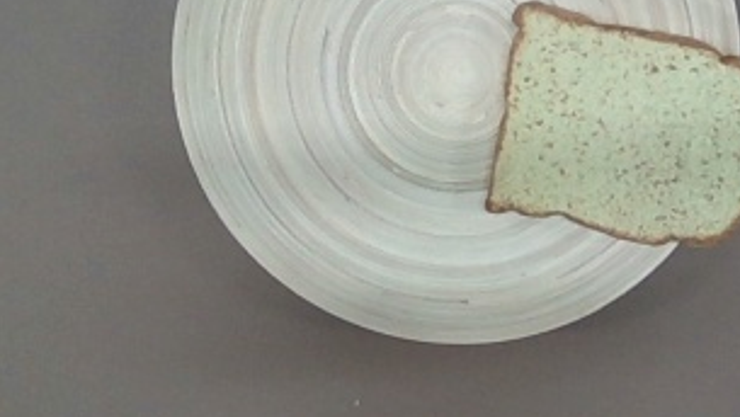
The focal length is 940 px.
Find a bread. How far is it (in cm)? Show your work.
Location: (634, 124)
Endpoints: (610, 235), (654, 31)
Size in the image = √((654 - 610)² + (235 - 31)²) = 209 px
Actual size ≈ 10.9 cm
Distance from the camera = focal length × actual size / size in the image = 940 × 10.9 / 209 = 49.0 cm
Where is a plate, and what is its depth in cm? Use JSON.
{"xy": [343, 61], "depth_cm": 51.8}
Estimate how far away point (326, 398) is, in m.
0.592
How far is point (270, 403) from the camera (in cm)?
59.3
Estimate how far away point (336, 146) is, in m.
0.529
